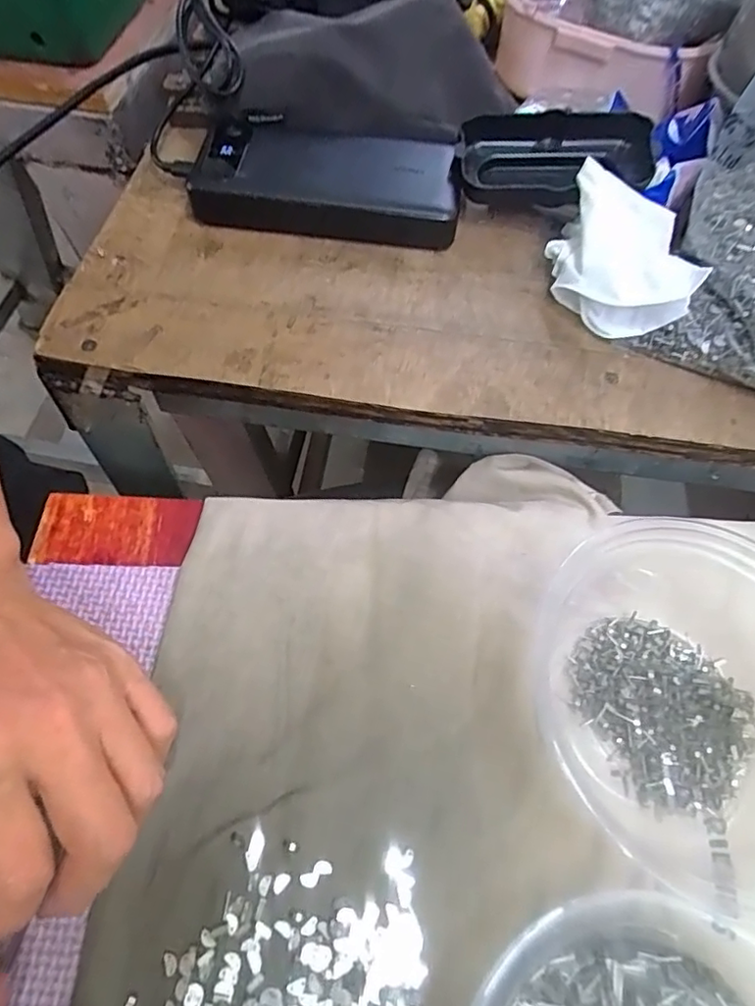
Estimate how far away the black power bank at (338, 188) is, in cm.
35.1
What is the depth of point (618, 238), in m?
0.289
